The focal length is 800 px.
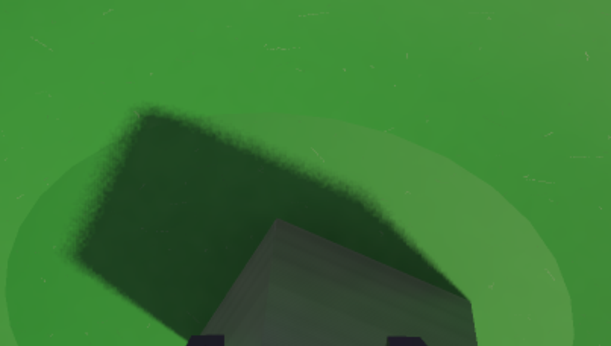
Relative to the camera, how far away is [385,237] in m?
0.190

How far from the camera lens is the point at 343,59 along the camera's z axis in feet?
0.514

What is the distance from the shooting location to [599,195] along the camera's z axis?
17.3cm

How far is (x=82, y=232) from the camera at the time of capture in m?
0.195

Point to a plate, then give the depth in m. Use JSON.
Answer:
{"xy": [352, 108], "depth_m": 0.168}

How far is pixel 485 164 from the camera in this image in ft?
0.574

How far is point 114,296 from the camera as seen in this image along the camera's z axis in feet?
0.682

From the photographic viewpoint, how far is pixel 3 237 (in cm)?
19.6
